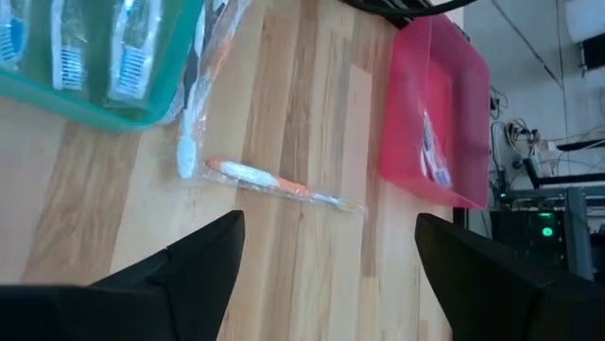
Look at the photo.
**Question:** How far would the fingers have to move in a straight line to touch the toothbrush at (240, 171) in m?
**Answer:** 0.19m

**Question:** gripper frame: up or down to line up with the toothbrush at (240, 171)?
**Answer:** down

